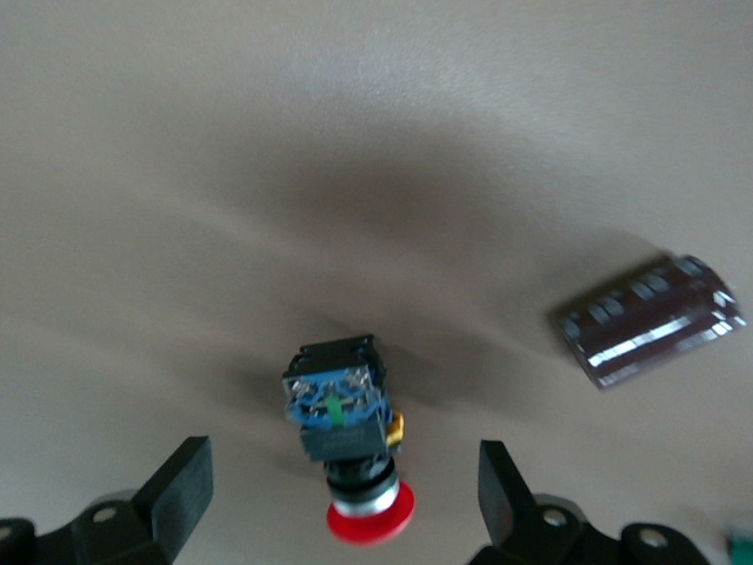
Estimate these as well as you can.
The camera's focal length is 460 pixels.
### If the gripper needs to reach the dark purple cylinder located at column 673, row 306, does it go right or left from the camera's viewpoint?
right

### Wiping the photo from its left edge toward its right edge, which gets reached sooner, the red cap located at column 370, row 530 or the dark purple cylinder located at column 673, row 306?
the red cap

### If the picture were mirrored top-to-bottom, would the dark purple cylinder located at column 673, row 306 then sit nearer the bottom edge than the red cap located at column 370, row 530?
yes

